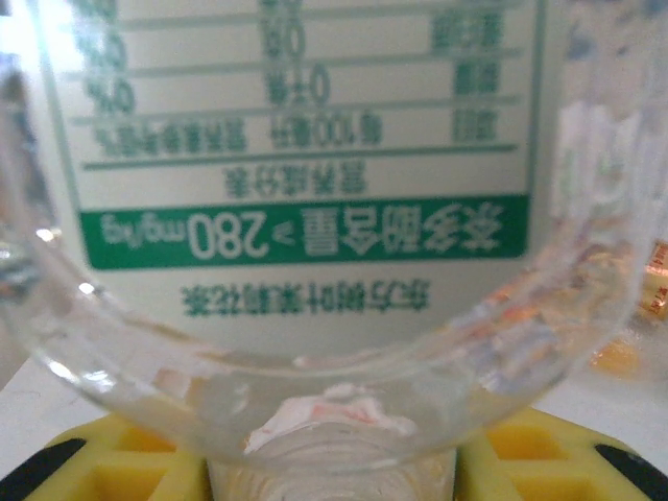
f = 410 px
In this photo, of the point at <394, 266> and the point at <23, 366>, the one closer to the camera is the point at <394, 266>.
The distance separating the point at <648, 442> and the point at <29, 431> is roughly 0.664 m.
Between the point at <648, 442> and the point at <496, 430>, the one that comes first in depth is the point at <496, 430>.
